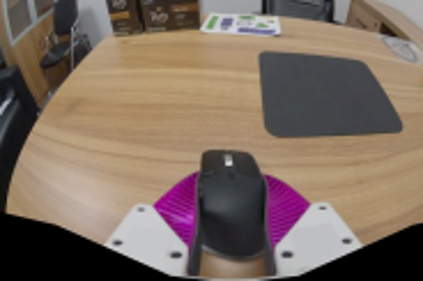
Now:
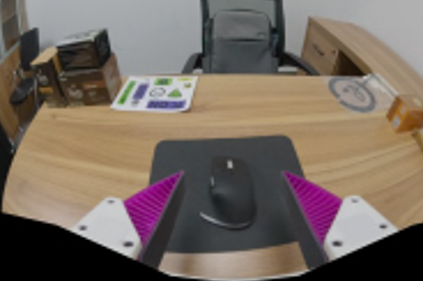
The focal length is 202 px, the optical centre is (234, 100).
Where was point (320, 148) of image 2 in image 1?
[387, 75]
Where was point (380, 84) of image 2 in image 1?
[418, 49]
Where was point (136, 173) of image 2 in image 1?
[245, 74]
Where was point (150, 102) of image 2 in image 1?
[240, 29]
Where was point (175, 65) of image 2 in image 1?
hidden
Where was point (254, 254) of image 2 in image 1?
[365, 137]
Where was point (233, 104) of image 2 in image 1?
[314, 37]
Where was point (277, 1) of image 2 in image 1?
out of view
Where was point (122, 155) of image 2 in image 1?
[225, 61]
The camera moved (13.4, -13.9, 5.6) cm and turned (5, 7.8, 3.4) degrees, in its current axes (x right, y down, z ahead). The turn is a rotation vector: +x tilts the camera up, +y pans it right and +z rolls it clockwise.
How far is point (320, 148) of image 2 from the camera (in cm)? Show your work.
Match in image 1: (387, 75)
Lens distortion: too large to triangulate
Estimated depth ≈ 36.3 cm
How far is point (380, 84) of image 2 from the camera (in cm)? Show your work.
Match in image 1: (418, 49)
Lens distortion: too large to triangulate
Estimated depth ≈ 57.3 cm
